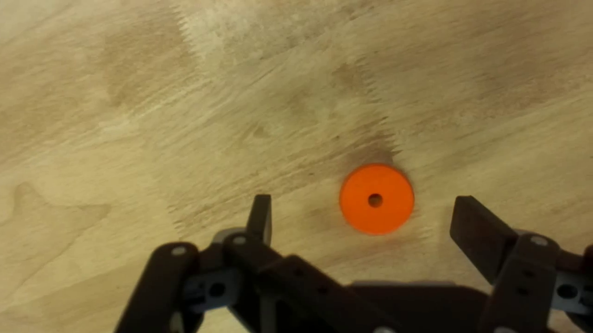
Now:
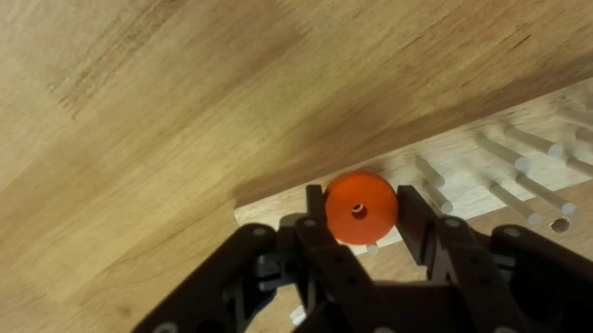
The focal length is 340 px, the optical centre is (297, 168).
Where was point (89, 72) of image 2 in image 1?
[212, 207]
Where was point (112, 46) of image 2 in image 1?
[242, 193]
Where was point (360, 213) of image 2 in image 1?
moved
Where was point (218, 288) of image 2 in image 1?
on the gripper
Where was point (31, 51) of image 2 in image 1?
[168, 175]
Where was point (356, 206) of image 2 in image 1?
moved
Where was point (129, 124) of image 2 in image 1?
hidden
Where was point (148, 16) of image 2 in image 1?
[285, 180]
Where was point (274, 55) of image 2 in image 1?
[389, 248]
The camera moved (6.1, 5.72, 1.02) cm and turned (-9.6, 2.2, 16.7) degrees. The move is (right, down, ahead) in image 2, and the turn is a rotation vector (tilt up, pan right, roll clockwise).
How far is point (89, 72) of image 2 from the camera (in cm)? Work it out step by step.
Same point in image 1: (212, 207)
Lens distortion: small
Without the rotation = (212, 207) rotated by (9.6, -2.2, -16.7) degrees = (206, 175)
Parallax in x = 206 - 89 = 117 px
Pixels from centre = 206 - 297 = -91 px
Depth = (focal length * move right - pixels from centre * move ahead) / parallax = (340 * 6.1 - (-91) * 1.02) / 117 = (2074 - (-92.82)) / 117 = 2166.82 / 117 = 18.5 cm
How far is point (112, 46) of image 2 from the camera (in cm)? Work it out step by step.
Same point in image 1: (242, 193)
Lens distortion: small
Without the rotation = (242, 193) rotated by (9.6, -2.2, -16.7) degrees = (230, 153)
Parallax in x = 230 - 112 = 118 px
Pixels from centre = 230 - 297 = -67 px
Depth = (focal length * move right - pixels from centre * move ahead) / parallax = (340 * 6.1 - (-67) * 1.02) / 118 = (2074 - (-68.34)) / 118 = 2142.34 / 118 = 18.2 cm
